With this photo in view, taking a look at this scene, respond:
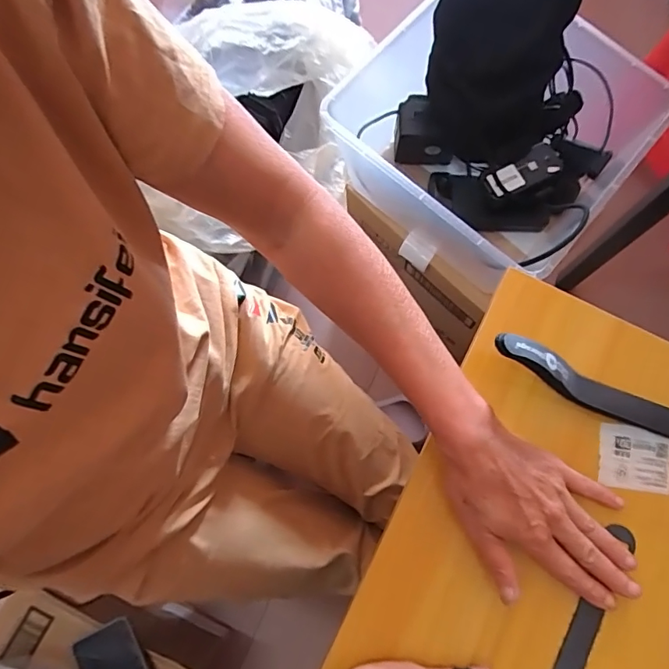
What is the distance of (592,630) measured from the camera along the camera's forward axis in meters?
0.325

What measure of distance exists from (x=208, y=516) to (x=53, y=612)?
352 mm

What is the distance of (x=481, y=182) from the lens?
0.618 metres

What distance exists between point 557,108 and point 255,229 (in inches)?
19.37

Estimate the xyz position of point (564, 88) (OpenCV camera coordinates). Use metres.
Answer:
(0.292, -0.309, 0.590)

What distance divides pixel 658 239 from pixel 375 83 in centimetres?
65.6

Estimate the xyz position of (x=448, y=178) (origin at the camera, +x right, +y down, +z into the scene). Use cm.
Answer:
(15.5, -20.6, 63.4)

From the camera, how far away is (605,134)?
598 millimetres

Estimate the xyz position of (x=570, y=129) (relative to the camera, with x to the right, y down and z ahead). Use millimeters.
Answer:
(312, -270, 614)

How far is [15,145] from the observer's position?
7.70 inches

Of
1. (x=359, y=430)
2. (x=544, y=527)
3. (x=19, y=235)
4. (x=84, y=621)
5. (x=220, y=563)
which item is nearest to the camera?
(x=19, y=235)

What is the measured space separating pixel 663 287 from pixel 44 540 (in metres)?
1.142

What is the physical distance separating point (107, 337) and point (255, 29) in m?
0.525

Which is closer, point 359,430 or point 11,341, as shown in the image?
point 11,341

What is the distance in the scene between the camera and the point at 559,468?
33.7 centimetres

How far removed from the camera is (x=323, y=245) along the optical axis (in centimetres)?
31.9

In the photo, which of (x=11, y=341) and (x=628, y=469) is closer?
(x=11, y=341)

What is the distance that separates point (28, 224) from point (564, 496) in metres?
0.354

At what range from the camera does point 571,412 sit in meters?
0.379

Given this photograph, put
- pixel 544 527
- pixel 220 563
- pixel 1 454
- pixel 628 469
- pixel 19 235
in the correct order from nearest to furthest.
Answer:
pixel 19 235 < pixel 1 454 < pixel 544 527 < pixel 628 469 < pixel 220 563

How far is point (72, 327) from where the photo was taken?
0.788 ft

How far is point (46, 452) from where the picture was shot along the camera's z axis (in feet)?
0.875

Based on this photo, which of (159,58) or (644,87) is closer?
(159,58)
